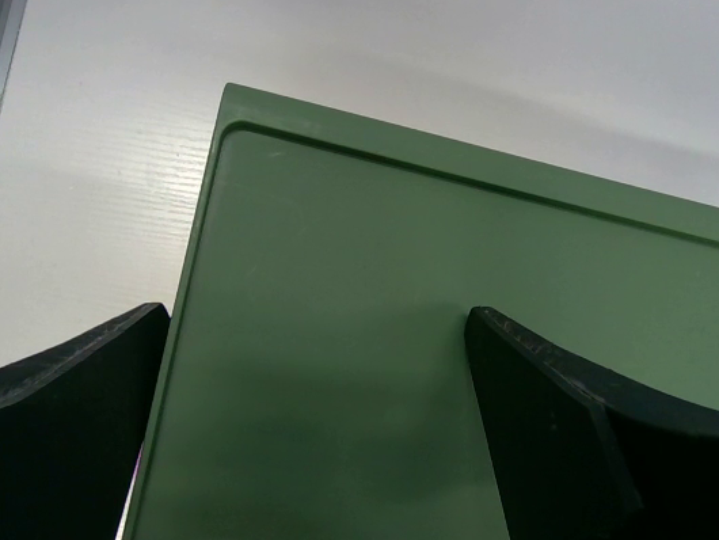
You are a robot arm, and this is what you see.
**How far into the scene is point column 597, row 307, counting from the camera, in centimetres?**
16.1 cm

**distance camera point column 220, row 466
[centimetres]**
13.5 cm

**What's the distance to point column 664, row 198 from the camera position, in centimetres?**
16.5 cm

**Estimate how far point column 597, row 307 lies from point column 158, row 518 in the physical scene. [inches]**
5.3 in

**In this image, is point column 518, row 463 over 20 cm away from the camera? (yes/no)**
no

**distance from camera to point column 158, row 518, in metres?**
0.130 m

